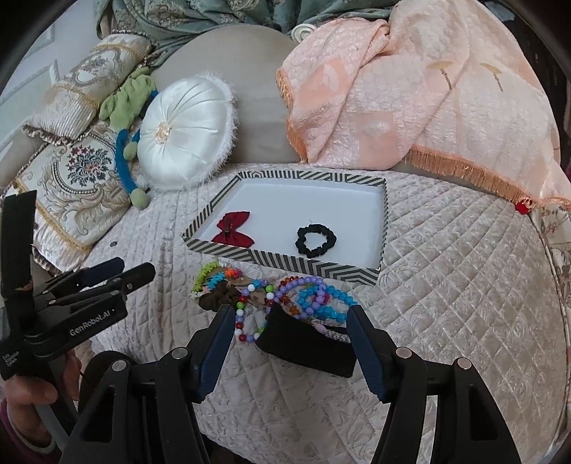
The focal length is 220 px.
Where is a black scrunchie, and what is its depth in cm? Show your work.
Position in the image: (316, 227)
Opposite edges: (296, 246), (334, 234)
Apparent span = √((334 − 296)² + (246 − 234)²) = 40 px
Physical span ≈ 6.3 cm
Distance from the camera = focal length × physical span ÷ apparent span = 220 × 6.3 ÷ 40 = 34.6 cm
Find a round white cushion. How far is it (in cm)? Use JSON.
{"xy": [187, 127], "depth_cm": 48.1}
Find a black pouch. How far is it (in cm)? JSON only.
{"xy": [286, 337], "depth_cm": 21.9}
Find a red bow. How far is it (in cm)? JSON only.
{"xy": [231, 221], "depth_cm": 39.5}
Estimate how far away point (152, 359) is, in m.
0.252
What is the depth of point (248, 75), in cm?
47.1
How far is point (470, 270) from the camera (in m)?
0.255
